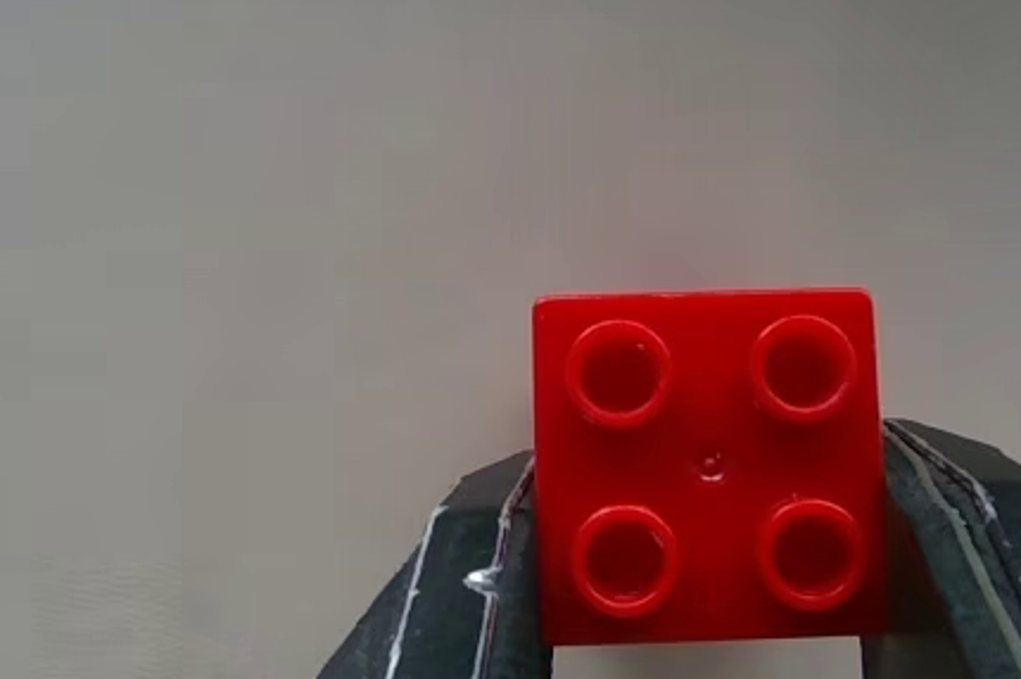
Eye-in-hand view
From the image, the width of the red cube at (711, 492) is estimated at 3.1 cm.
